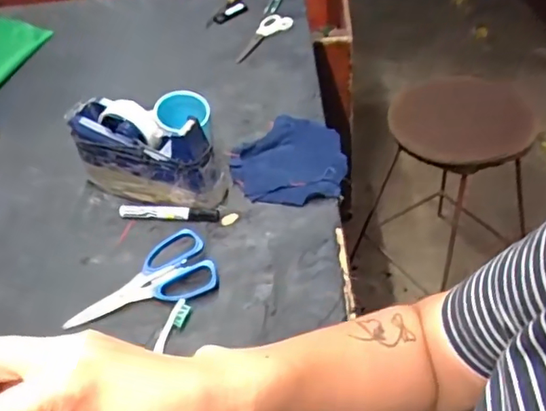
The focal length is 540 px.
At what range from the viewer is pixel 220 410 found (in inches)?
10.38

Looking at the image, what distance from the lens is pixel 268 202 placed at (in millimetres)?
711

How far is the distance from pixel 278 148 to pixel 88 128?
0.850ft

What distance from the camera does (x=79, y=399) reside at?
22.9 centimetres

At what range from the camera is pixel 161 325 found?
0.592 meters

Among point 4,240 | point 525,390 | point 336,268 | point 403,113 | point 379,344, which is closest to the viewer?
point 525,390

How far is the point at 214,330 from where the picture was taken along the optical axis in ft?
1.884

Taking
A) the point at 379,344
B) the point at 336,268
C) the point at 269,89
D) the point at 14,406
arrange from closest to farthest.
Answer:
the point at 14,406
the point at 379,344
the point at 336,268
the point at 269,89

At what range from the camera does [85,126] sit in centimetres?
69.9

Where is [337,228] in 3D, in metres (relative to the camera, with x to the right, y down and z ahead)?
(0.079, 0.029, 0.665)

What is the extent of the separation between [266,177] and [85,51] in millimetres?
743

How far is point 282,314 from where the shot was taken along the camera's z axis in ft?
1.909

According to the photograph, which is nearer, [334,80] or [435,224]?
[334,80]

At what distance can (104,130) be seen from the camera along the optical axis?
27.34 inches

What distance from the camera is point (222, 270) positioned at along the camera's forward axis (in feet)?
2.075

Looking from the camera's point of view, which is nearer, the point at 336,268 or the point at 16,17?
the point at 336,268

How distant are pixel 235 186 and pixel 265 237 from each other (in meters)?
0.103

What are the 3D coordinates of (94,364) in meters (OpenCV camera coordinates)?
(-0.080, 0.071, 0.240)

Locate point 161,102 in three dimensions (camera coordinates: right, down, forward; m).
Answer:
(-0.153, -0.142, 0.740)

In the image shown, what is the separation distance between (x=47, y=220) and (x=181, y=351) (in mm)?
296

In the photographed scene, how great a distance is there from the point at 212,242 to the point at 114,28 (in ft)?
2.612

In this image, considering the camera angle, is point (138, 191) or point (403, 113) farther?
point (403, 113)

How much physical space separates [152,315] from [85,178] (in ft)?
0.885
